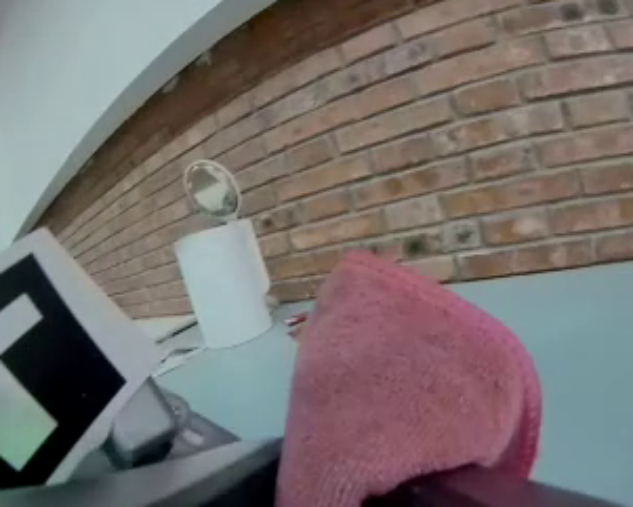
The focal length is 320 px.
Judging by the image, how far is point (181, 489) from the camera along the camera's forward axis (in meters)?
0.060

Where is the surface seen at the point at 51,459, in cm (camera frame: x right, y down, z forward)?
(-7.0, 5.2, 5.9)

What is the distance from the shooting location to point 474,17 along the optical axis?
1.498ft

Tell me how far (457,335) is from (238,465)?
2.93 inches

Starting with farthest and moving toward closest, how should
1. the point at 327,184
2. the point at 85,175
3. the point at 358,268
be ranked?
the point at 85,175, the point at 327,184, the point at 358,268

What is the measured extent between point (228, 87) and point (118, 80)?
0.318 metres

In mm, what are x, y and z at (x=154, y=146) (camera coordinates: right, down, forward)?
(-493, -334, 905)

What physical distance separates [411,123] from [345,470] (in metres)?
0.585

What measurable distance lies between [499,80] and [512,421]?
0.570 m

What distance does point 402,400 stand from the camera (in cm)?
8.2

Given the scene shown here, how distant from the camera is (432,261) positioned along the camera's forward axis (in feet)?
1.901

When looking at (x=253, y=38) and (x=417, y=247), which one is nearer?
(x=417, y=247)

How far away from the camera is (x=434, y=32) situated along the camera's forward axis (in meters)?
0.497

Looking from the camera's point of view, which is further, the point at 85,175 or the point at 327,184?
the point at 85,175

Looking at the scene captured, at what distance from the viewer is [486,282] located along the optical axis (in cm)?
51.7

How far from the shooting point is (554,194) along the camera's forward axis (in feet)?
1.488

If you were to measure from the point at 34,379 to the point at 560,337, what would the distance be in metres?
0.407

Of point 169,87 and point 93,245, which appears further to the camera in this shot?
point 93,245

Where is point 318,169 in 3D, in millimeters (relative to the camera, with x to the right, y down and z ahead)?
(4, -176, 659)

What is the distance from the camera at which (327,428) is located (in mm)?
79

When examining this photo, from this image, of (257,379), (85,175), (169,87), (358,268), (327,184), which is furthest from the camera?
(85,175)

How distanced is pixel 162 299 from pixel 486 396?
1.136m

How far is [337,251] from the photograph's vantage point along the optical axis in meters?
0.674
